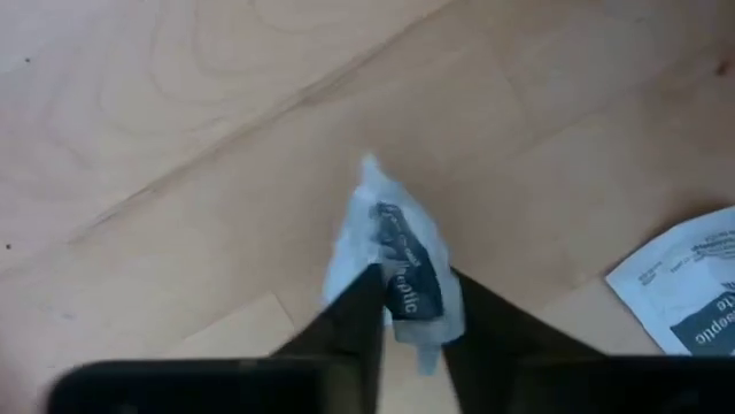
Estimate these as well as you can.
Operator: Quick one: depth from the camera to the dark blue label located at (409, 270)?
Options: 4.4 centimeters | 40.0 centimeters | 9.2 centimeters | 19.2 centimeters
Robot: 9.2 centimeters
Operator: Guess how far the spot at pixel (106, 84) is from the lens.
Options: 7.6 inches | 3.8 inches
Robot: 3.8 inches
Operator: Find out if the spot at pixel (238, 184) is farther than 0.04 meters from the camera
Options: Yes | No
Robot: Yes
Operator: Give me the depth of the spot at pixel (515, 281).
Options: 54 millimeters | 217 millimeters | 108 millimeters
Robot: 108 millimeters
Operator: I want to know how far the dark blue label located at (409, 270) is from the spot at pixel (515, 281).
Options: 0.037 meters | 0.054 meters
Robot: 0.037 meters
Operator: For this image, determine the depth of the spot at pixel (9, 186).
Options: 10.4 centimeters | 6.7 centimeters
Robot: 10.4 centimeters
